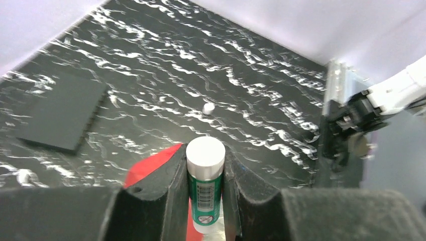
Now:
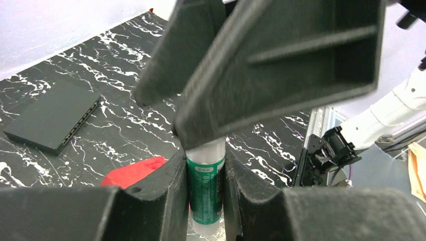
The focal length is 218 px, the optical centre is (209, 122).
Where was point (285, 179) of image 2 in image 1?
[307, 151]
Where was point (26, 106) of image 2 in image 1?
[31, 106]
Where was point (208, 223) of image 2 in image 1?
moved
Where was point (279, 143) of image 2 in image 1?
[297, 114]
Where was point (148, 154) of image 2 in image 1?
[167, 142]
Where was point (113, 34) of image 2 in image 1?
[106, 11]
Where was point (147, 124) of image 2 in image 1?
[161, 109]
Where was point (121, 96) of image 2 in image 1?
[129, 82]
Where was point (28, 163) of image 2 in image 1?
[47, 166]
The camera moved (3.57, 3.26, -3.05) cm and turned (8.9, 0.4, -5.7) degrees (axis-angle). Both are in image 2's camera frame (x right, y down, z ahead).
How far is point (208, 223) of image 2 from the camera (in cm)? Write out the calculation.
Match in image 1: it moved, so can't triangulate
Depth ≈ 12.0 cm
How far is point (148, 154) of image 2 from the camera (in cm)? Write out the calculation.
Match in image 1: (167, 142)
Lens distortion: small
Without the rotation = (167, 142) rotated by (-8.9, -0.4, 5.7) degrees = (161, 172)
Parallax in y = 172 - 154 = 18 px
Pixels from centre = 172 - 122 = 50 px
Depth = (focal length × move down - pixels from centre × move ahead) / parallax = (218 × 3.26 - 50 × (-3.05)) / 18 = (710.68 - (-152.5)) / 18 = 863.18 / 18 = 48.0 cm
